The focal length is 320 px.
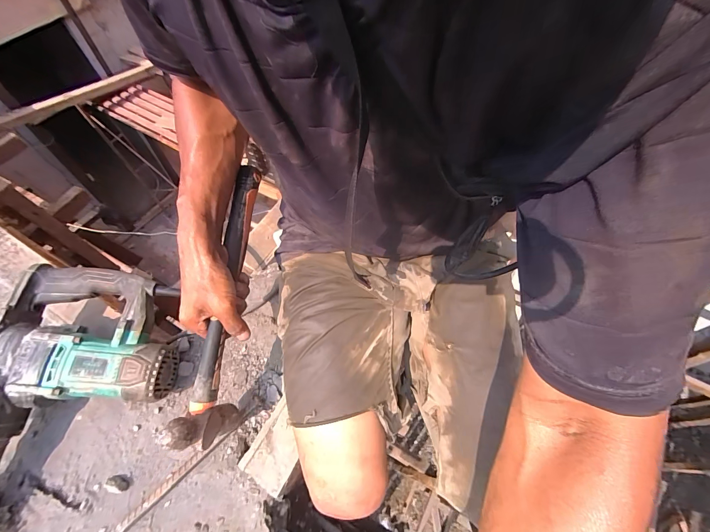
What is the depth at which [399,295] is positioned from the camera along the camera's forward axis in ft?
1.342

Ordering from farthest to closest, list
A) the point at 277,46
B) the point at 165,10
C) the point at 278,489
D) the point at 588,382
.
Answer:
the point at 278,489 > the point at 165,10 > the point at 277,46 > the point at 588,382

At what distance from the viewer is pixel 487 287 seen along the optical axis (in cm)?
42.8

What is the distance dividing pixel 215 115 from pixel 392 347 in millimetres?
380

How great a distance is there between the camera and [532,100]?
0.151 m

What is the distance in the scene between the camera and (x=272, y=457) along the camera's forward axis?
17.04 inches

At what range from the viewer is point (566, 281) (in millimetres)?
165

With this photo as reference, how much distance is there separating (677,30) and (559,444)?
0.214 metres

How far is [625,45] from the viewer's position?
0.116 m

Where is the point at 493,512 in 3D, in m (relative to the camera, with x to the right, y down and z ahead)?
(0.094, 0.167, 0.214)

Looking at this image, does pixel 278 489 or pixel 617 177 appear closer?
pixel 617 177

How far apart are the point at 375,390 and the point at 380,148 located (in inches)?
12.10

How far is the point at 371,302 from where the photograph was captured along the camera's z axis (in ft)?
1.459

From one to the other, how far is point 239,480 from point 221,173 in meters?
0.408

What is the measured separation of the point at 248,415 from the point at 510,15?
1.706ft

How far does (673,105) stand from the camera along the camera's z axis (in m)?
0.116

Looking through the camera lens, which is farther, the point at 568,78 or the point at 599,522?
the point at 599,522

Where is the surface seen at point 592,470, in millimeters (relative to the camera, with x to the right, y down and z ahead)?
(136, 117, 180)

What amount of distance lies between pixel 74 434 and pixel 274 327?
319 millimetres

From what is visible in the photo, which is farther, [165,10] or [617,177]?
[165,10]

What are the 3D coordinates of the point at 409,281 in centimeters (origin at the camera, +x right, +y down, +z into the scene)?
(7.2, 2.1, 41.9)

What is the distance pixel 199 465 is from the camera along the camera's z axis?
0.437 meters

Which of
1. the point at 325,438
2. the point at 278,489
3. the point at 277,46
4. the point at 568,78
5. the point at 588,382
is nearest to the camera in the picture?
the point at 568,78
